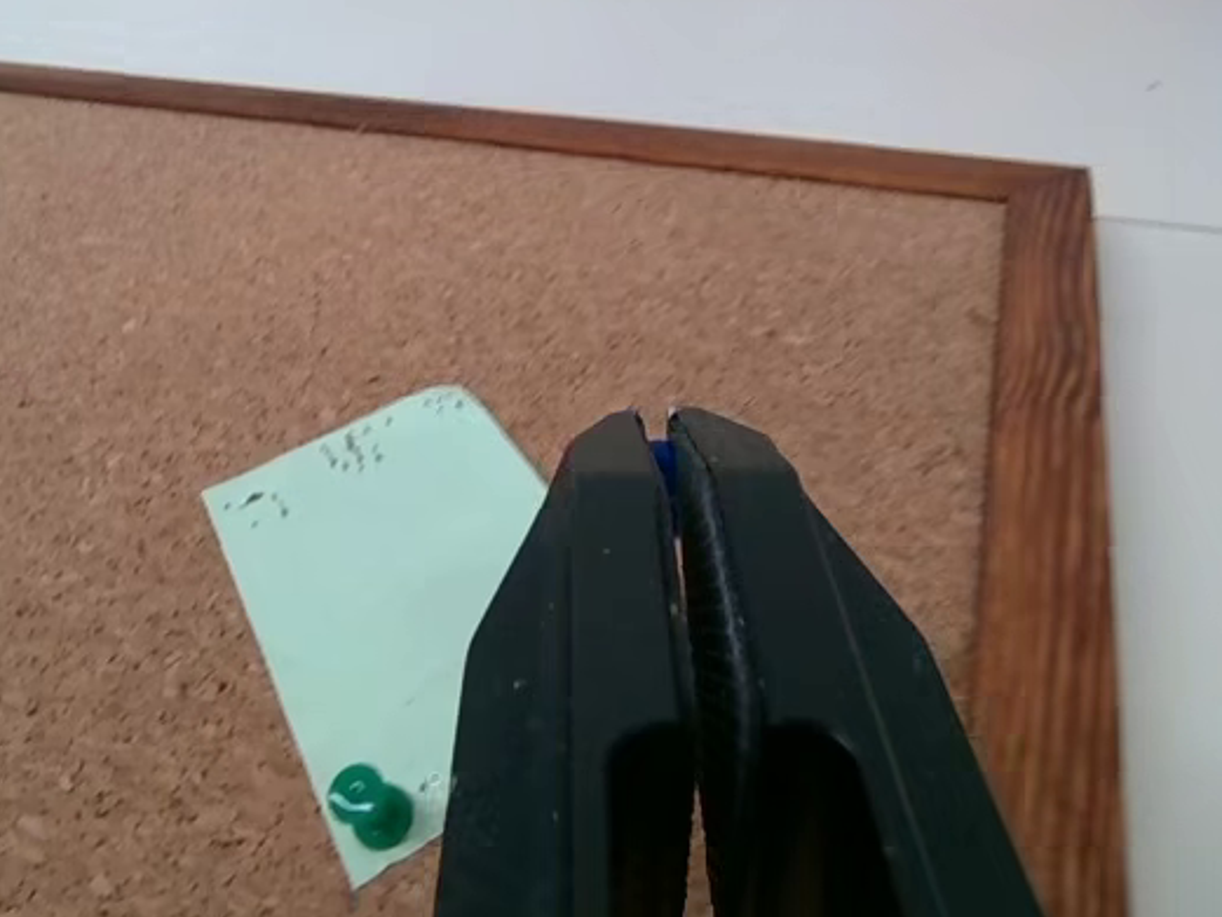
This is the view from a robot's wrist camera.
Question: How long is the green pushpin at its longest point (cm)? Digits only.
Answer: 1.2

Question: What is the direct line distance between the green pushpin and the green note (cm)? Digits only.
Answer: 3.8

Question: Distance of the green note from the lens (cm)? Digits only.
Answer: 14.3

